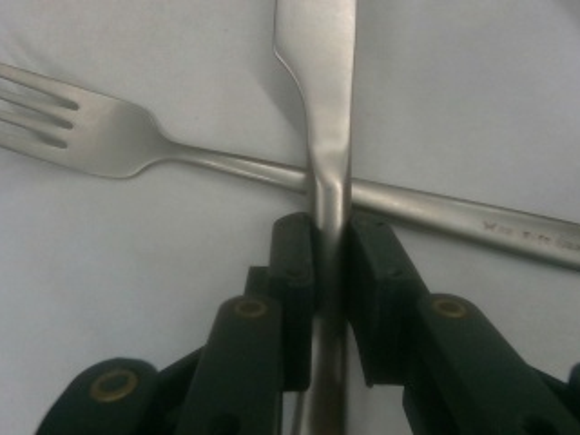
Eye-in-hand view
Could you tell me how far apart the knife seen at (319,109) and the fork seen at (118,140) really are?
(A) 132 millimetres
(B) 608 millimetres
(C) 62 millimetres
(D) 284 millimetres
-> C
Say the depth of the fork seen at (118,140).
(A) 711 millimetres
(B) 390 millimetres
(C) 117 millimetres
(D) 214 millimetres
-> C
Quick one: depth of the knife seen at (319,109)?
(A) 98 millimetres
(B) 64 millimetres
-> A
What distance is point (568,100) from the camera at?
(A) 113 millimetres
(B) 236 millimetres
-> A
